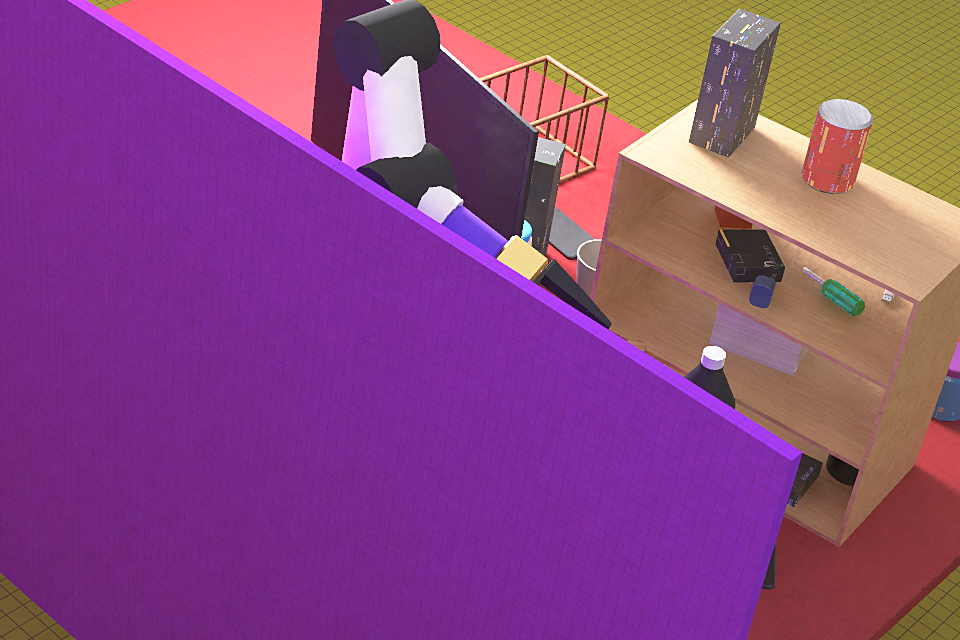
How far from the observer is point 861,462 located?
2.60m

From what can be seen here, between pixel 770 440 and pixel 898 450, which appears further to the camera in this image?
pixel 898 450

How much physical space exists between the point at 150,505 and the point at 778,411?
0.94 meters

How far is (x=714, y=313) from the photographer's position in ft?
9.27

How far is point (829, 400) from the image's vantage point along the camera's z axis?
269.6 centimetres

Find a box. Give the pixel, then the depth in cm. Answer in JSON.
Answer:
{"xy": [734, 82], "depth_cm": 256.9}

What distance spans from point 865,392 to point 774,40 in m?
0.52

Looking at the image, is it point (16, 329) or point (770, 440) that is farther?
point (16, 329)

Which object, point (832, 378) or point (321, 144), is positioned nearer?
point (832, 378)

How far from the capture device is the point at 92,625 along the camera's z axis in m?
3.13

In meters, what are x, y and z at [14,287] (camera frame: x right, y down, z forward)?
(-0.699, -0.049, 2.867)

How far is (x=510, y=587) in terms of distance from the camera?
2.32m

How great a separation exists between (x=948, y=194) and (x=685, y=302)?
2029 millimetres

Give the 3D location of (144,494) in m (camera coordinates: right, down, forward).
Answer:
(-0.500, 0.260, 2.845)

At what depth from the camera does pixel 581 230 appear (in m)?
3.21

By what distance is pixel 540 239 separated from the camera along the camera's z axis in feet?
10.05

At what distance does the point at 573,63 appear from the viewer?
494.8 cm

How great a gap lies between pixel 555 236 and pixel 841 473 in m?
0.68
